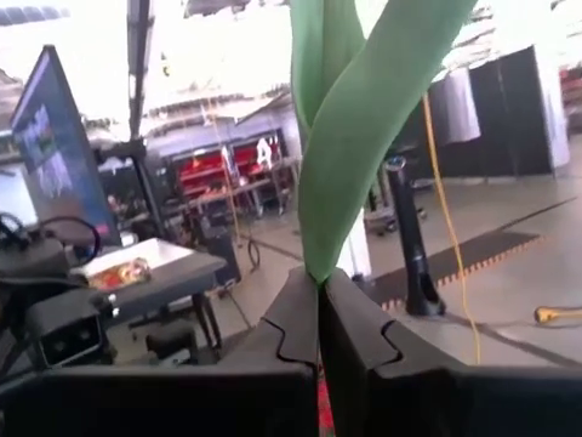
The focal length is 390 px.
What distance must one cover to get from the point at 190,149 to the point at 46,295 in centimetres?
479.8

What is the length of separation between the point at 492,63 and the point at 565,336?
3888mm

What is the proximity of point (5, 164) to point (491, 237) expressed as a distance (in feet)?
17.430

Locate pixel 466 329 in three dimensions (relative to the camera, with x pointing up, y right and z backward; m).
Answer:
(-0.624, 0.984, -2.217)

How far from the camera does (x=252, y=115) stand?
512.0 centimetres

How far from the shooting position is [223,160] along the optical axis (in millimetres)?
5040

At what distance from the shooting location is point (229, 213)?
5.106 metres

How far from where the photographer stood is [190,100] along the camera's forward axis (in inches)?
189.18

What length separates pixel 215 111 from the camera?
4.962 meters

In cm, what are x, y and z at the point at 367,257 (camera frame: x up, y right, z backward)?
(-34.0, 66.2, -340.6)

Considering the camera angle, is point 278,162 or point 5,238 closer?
point 5,238

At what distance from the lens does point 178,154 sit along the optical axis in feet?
16.012

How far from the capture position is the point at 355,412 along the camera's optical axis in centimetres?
6.9

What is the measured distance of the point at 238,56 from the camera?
4.750 metres

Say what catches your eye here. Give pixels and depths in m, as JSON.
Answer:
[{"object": "green tulip leaves", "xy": [354, 121], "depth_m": 0.088}]

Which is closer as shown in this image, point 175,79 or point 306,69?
point 306,69

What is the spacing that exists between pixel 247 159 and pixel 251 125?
1.459 feet

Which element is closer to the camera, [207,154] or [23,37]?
[23,37]
